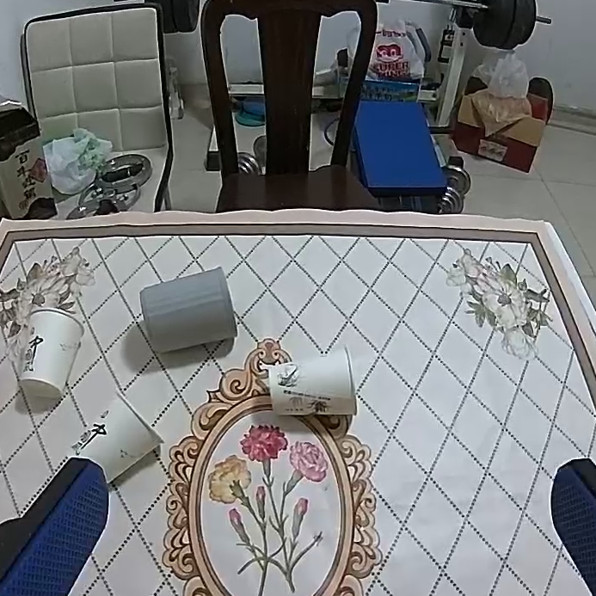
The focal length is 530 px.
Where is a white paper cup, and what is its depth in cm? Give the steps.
Location: (316, 384)
Endpoints: (271, 395), (353, 380)
Span in the image = √((353 - 271)² + (395 - 380)²) = 83 px
Actual span ≈ 8.4 cm
Depth = focal length × actual span / span in the image = 530 × 8.4 / 83 = 53.6 cm
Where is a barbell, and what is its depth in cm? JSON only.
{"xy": [503, 8], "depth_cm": 167.5}
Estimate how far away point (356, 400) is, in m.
0.582
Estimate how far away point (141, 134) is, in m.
1.333
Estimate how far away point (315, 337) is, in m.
0.632
